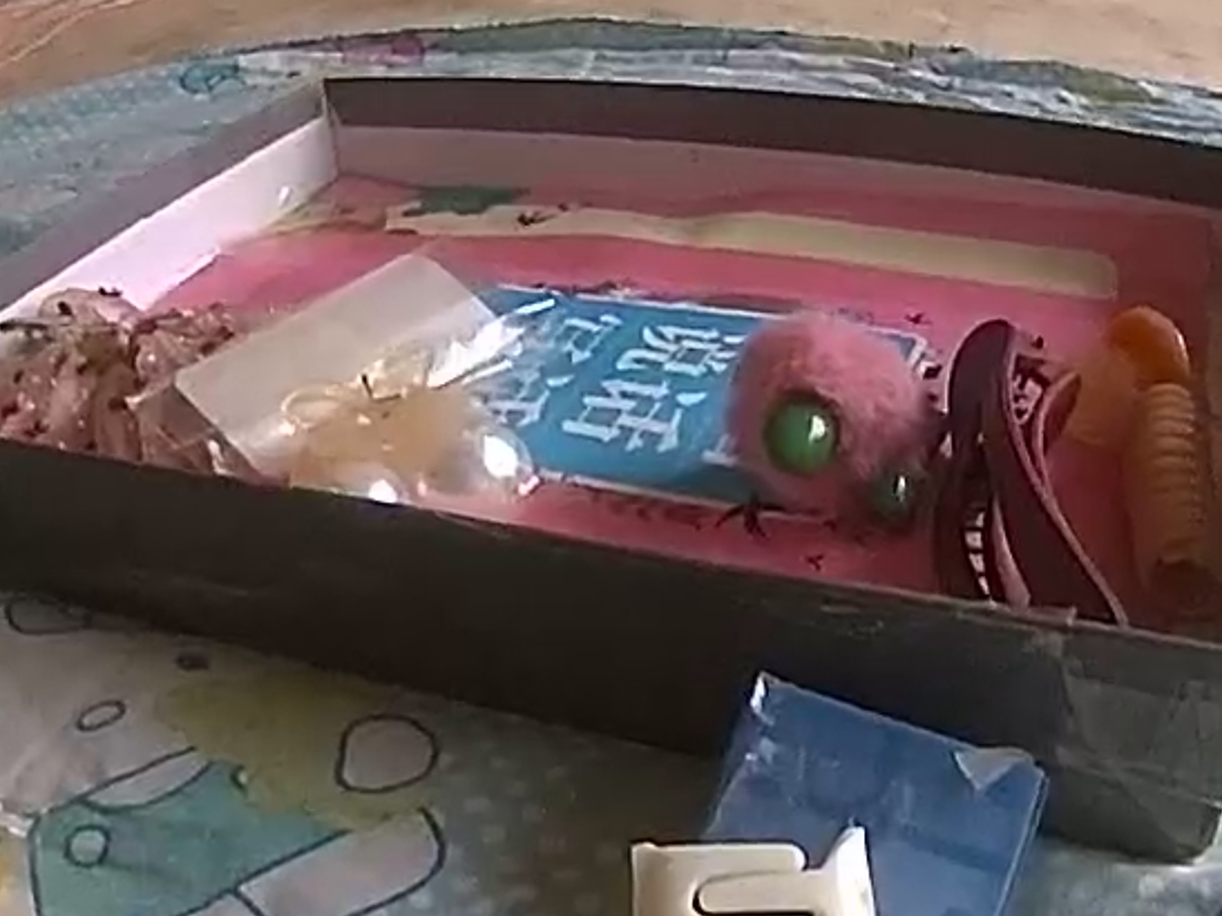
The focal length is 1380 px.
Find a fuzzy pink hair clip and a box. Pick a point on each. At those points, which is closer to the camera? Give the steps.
Fuzzy pink hair clip: at (829, 416), depth ≈ 24.5 cm
Box: at (631, 640), depth ≈ 20.5 cm
Compare the depths: 20.5 < 24.5
Answer: box
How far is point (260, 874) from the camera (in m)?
0.204
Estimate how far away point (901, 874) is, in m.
0.171
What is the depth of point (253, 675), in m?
0.239
